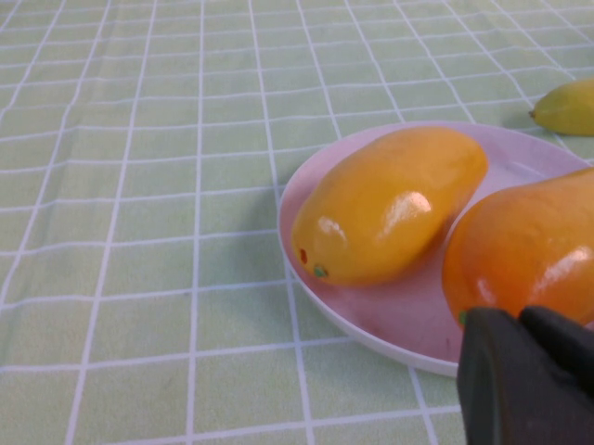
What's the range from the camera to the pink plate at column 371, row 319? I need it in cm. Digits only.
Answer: 26.6
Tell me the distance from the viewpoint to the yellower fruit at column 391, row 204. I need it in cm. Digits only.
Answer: 24.9
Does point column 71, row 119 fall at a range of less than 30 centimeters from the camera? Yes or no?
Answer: no
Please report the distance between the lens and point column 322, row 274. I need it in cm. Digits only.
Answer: 25.2
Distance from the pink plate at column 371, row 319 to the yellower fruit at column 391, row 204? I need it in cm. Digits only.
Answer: 5.6
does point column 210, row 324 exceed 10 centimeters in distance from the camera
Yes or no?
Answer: yes
